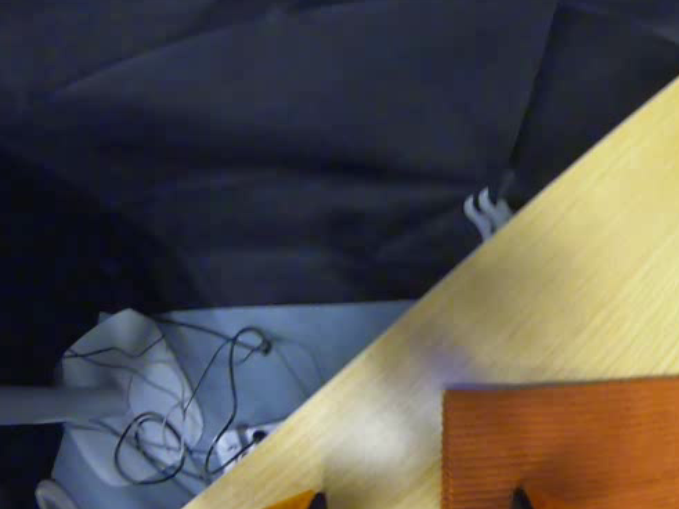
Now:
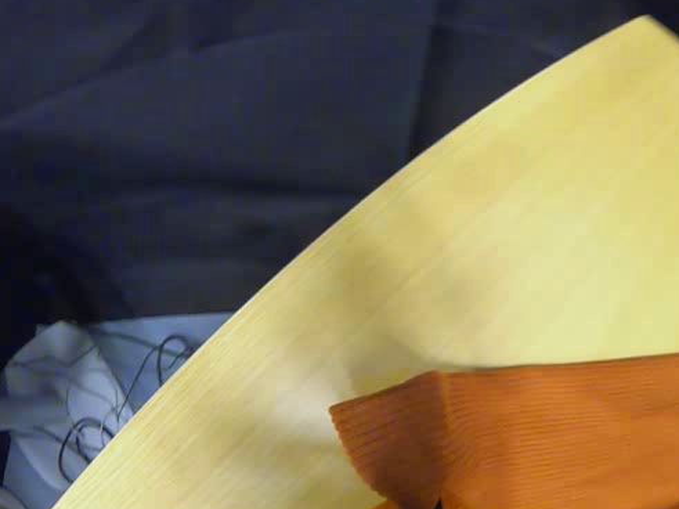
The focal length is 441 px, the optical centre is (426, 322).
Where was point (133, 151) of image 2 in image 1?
[216, 125]
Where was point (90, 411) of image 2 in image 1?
[153, 405]
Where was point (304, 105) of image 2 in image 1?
[414, 80]
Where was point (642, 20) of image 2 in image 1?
out of view
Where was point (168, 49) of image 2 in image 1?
[263, 8]
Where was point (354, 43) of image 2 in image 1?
[474, 13]
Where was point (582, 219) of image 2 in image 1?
out of view
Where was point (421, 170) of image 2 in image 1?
[634, 138]
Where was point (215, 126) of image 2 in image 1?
[311, 99]
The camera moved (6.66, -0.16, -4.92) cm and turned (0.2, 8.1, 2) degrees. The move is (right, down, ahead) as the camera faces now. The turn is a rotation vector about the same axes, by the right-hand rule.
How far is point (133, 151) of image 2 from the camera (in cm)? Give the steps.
Same point in image 1: (216, 125)
Lens distortion: too large to triangulate
Depth ≈ 45.6 cm
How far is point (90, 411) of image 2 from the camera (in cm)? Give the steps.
Same point in image 1: (153, 405)
Lens distortion: too large to triangulate
Depth ≈ 76.5 cm
